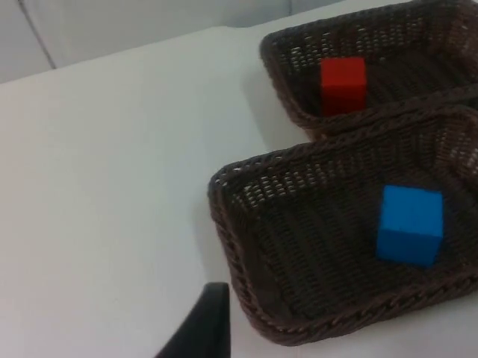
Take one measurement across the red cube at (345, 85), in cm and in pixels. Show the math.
True span ≈ 4.9 cm
Opposite edges: (321, 87), (366, 85)
Span in the image = √((366 − 321)² + (87 − 85)²) = 45 px
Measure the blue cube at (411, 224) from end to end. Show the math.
True span ≈ 6.9 cm
Opposite edges: (407, 262), (416, 188)
Span in the image = √((416 − 407)² + (262 − 188)²) = 75 px
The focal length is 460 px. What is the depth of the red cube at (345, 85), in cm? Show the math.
Distance = focal length × true span / span in the image = 460 × 4.9 / 45 = 50.1 cm
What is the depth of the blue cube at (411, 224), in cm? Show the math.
Distance = focal length × true span / span in the image = 460 × 6.9 / 75 = 42.3 cm
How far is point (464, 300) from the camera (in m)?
0.411
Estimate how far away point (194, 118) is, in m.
0.607
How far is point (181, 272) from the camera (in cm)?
45.7
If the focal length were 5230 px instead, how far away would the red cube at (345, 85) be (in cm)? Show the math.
Distance = focal length × true span / span in the image = 5230 × 4.9 / 45 = 569.5 cm
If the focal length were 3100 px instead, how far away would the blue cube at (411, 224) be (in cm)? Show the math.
Distance = focal length × true span / span in the image = 3100 × 6.9 / 75 = 285.2 cm
